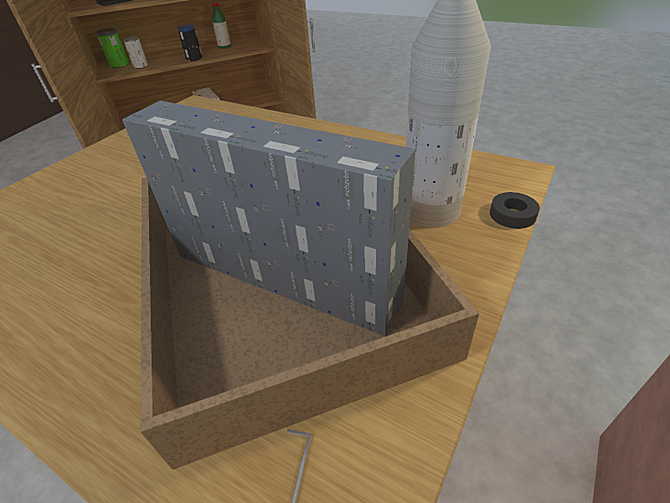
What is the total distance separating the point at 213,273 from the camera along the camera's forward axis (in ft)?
1.765

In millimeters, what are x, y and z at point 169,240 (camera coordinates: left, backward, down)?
(245, -597, -17)

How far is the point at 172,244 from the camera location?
590mm

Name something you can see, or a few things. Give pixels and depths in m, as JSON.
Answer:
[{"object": "box", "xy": [283, 206], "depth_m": 0.394}]

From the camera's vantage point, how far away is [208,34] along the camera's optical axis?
2.127 metres

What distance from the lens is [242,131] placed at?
1.291 ft

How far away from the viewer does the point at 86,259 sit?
1.904 feet

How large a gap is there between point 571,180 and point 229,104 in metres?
1.688

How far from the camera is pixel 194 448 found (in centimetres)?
34.9

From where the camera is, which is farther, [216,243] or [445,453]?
[216,243]

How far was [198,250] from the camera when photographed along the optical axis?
53.1cm

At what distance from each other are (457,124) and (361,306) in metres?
0.247

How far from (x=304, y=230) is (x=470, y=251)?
0.846 ft

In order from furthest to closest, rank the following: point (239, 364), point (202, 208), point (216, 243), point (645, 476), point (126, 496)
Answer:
point (645, 476) → point (216, 243) → point (202, 208) → point (239, 364) → point (126, 496)

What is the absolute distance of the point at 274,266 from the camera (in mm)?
466

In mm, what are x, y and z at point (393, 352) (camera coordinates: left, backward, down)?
(-52, -363, 91)

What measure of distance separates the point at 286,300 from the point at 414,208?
229 mm
